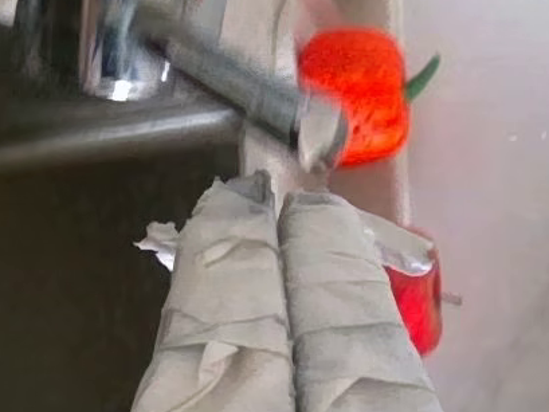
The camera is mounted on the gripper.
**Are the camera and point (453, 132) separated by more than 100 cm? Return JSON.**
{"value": false}

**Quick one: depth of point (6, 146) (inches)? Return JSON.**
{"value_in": 18.6}

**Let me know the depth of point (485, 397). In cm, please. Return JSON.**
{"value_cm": 54.6}

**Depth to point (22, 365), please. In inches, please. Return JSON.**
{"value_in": 18.1}

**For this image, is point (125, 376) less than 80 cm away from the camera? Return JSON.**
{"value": true}

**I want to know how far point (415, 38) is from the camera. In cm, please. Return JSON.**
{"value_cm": 55.1}

